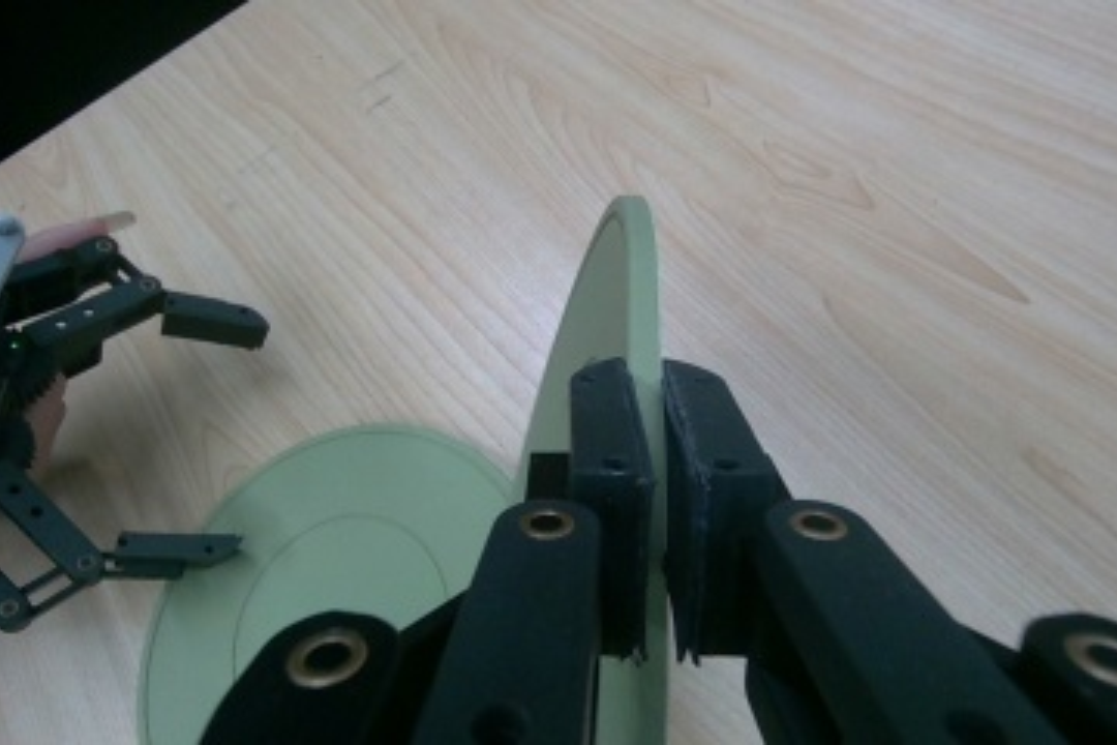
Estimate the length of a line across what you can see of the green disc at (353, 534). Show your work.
Physical span ≈ 14.6 cm
Endpoints: (146, 649), (486, 462)
Span in the image = √((486 − 146)² + (649 − 462)²) = 388 px
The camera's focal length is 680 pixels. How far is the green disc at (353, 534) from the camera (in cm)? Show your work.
Depth = focal length × physical span ÷ span in the image = 680 × 14.6 ÷ 388 = 25.6 cm
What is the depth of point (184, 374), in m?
0.322
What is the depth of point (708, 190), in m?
0.313
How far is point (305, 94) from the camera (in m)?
0.402
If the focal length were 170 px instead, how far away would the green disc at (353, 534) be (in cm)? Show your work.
Depth = focal length × physical span ÷ span in the image = 170 × 14.6 ÷ 388 = 6.4 cm
